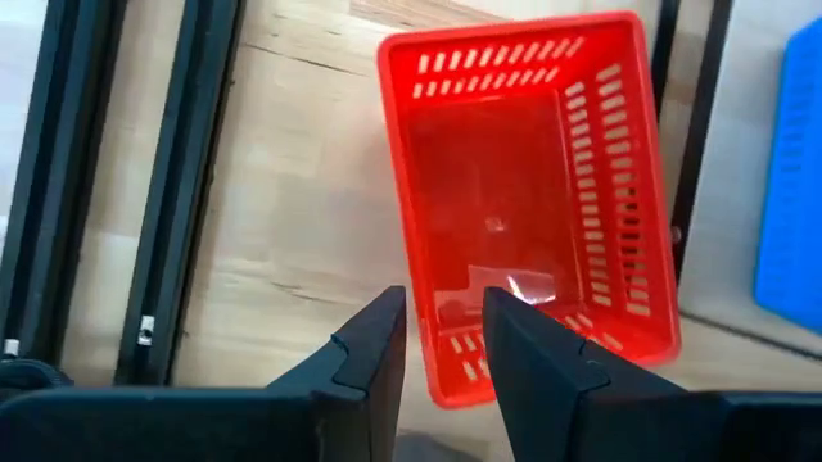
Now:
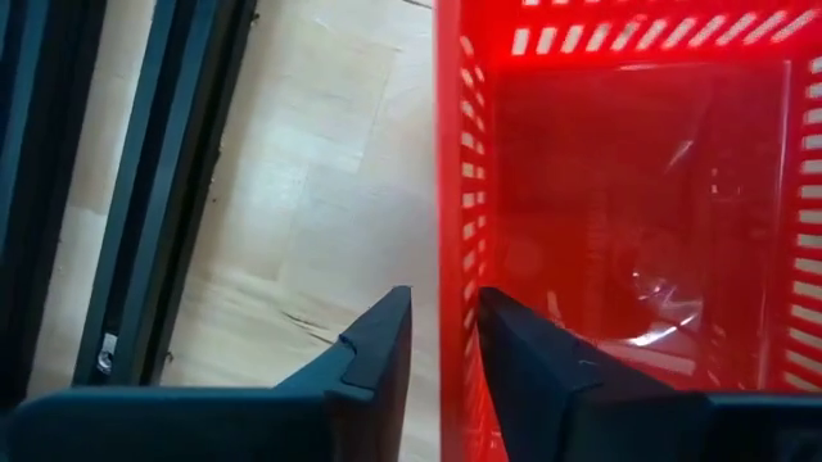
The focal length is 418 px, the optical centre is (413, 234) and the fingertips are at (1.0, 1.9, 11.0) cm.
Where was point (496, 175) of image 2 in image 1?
[416, 171]
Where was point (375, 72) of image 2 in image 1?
[322, 114]
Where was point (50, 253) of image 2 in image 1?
[74, 267]
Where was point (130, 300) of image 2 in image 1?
[163, 293]
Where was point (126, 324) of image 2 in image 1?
[160, 310]
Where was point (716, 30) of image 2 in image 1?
[516, 78]
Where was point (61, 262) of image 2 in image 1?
[81, 274]
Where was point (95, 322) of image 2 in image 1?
[134, 315]
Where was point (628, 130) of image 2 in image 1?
[479, 140]
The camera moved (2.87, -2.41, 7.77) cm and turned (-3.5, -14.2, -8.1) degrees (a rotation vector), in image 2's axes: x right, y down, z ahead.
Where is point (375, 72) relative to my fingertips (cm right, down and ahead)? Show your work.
Same point in image 1: (322, 114)
Lens distortion: small
With the camera's turn undone = (322, 114) rotated by (3.5, 14.2, 8.1) degrees = (446, 84)
Shift in x = 446 - 375 = 71 px
Pixels from centre = 446 - 413 = 33 px
Depth = (focal length · move right - pixels from centre · move ahead) / shift = (418 · 2.87 - 33 · 7.77) / 71 = (1199.66 - 256.41) / 71 = 943.25 / 71 = 13.3 cm
Right of the camera = (x - centre x) · depth / focal length = (375 - 413) · 13.3 / 418 = -1.2 cm
Down from the camera = (y - centre y) · depth / focal length = (72 - 234) · 13.3 / 418 = -5.2 cm
Offset = (right, down, depth) - fingertips = (-1.2, -5.2, 13.3) - (1.0, 1.9, 11.0) = (-2.2, -7.1, 2.3) cm
Between the fingers? no
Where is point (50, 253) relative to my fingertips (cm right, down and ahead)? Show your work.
Same point in image 1: (74, 267)
Lens distortion: small
With the camera's turn undone = (74, 267) rotated by (3.5, 14.2, 8.1) degrees = (220, 204)
Shift in x = 220 - 50 = 170 px
Pixels from centre = 220 - 413 = -193 px
Depth = (focal length · move right - pixels from centre · move ahead) / shift = (418 · 2.87 - (-193) · 7.77) / 170 = (1199.66 - (-1499.61)) / 170 = 2699.27 / 170 = 15.9 cm
Right of the camera ≈ -14.0 cm
Down from the camera ≈ 0.7 cm
Offset = (right, down, depth) - fingertips = (-14.0, 0.7, 15.9) - (1.0, 1.9, 11.0) = (-15.0, -1.2, 4.9) cm
Between the fingers? no
